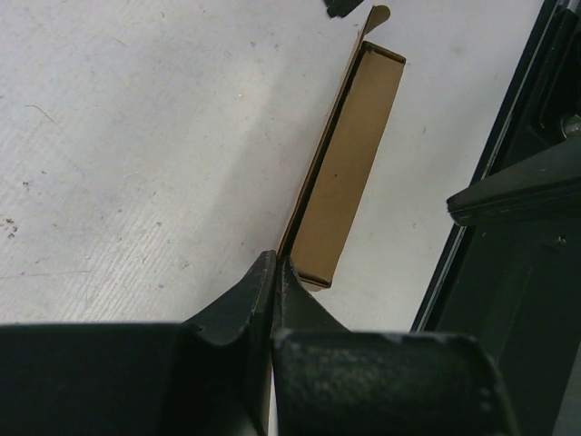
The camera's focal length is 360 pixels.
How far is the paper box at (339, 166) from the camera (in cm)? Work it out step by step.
Real size ≈ 3.0 cm
Edge pixels: (314, 157), (368, 176)
Size in pixels = √((368 − 314)² + (176 − 157)²) = 57 px
Depth = focal length × real size ÷ size in pixels = 360 × 3.0 ÷ 57 = 18.9 cm
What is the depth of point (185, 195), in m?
0.231
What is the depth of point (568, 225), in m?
0.311
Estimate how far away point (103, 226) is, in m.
0.216
